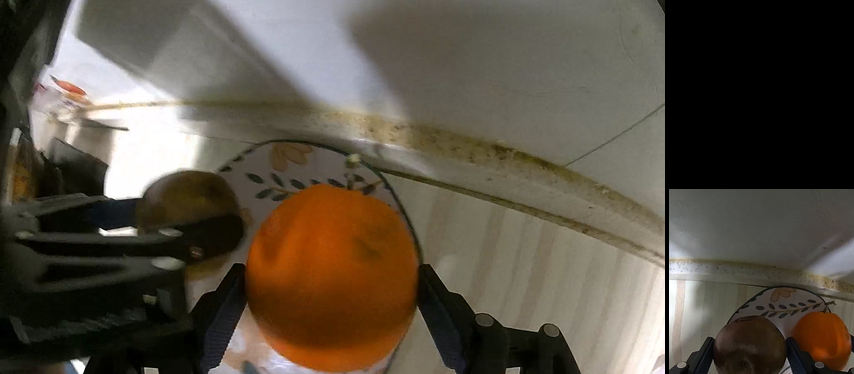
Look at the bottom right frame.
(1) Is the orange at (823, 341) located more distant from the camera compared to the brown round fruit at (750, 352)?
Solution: Yes.
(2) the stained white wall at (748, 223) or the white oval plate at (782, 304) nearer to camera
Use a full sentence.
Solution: Comparing the stained white wall at (748, 223) and the white oval plate at (782, 304), the smaller distance from the camera belongs to the stained white wall.
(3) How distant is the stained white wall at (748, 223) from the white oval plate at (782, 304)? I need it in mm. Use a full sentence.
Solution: The distance separating the white oval plate at (782, 304) and the stained white wall at (748, 223) is roughly 114 millimeters.
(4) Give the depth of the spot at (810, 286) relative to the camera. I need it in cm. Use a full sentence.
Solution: The camera is separated from the spot at (810, 286) by 14.6 centimeters.
